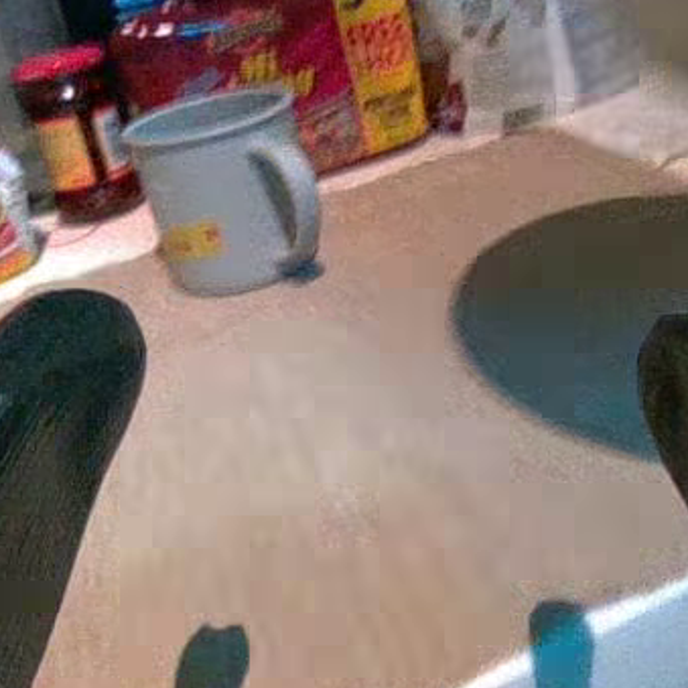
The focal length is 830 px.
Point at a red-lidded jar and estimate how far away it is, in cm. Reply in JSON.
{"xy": [63, 98], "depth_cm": 49.7}
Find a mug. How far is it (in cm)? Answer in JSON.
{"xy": [226, 173], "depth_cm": 34.6}
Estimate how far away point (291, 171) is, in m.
0.33
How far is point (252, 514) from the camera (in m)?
0.24
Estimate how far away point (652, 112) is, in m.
0.48
